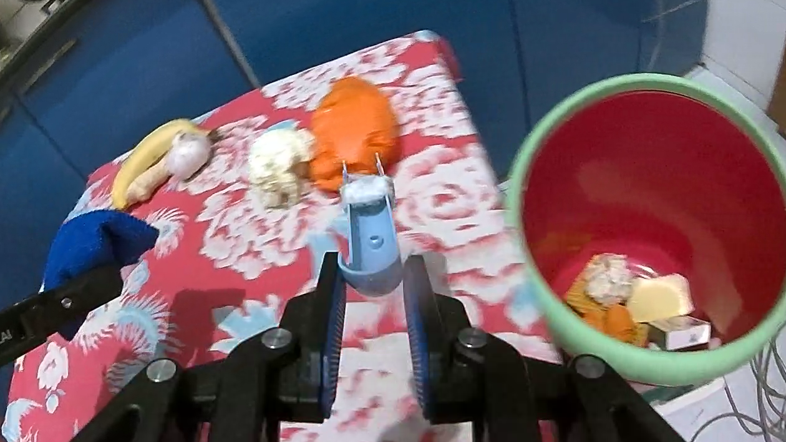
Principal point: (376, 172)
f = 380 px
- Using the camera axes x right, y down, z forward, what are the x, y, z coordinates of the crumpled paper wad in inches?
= (-2.8, -0.2, 11.1)
